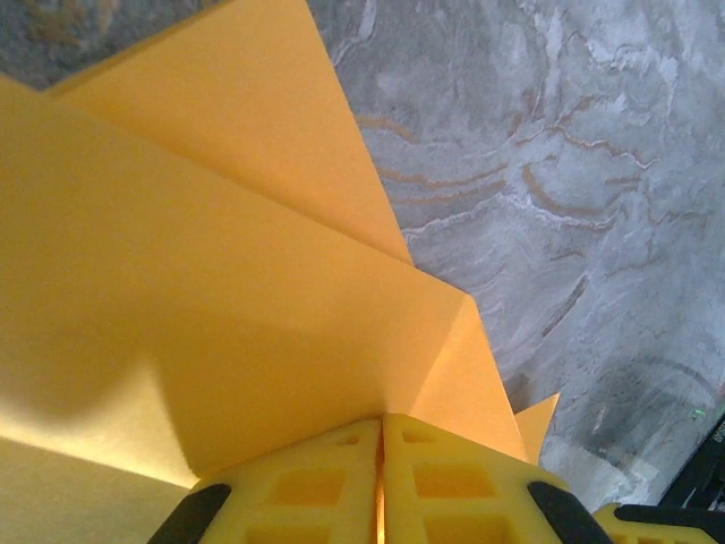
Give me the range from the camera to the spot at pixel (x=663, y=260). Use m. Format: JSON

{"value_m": 0.166}

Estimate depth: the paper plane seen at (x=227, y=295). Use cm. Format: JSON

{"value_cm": 6.3}

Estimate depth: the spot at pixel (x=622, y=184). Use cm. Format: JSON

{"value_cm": 12.9}

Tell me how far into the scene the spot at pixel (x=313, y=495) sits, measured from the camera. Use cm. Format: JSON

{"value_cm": 7.0}

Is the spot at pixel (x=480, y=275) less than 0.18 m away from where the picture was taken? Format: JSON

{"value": true}

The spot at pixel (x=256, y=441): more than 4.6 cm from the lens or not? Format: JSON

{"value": true}

